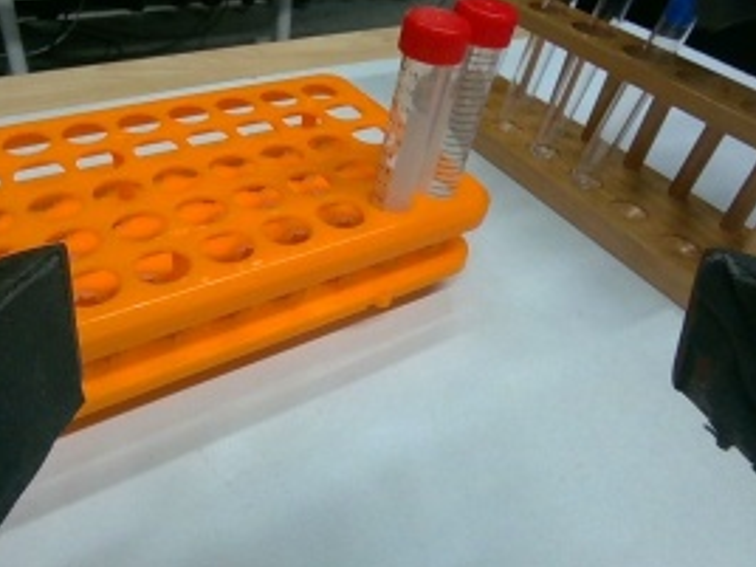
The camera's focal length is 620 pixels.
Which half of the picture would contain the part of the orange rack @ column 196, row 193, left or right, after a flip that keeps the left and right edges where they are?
Left
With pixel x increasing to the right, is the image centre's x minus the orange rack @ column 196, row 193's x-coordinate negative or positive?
Positive
